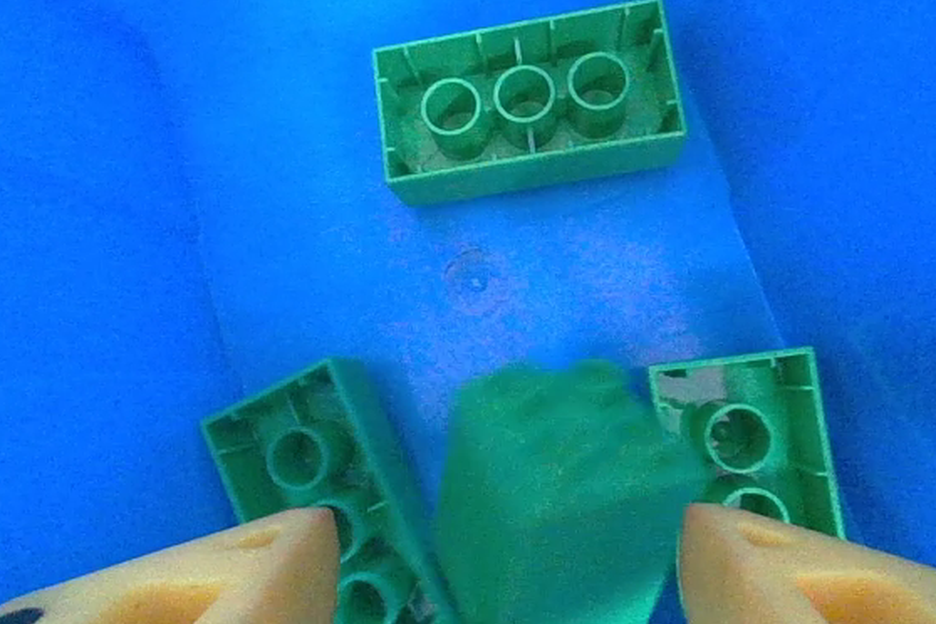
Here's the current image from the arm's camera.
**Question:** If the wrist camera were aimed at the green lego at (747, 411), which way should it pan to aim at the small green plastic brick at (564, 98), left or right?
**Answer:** left

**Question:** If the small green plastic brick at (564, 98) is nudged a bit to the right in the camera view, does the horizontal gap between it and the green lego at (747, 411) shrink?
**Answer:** yes

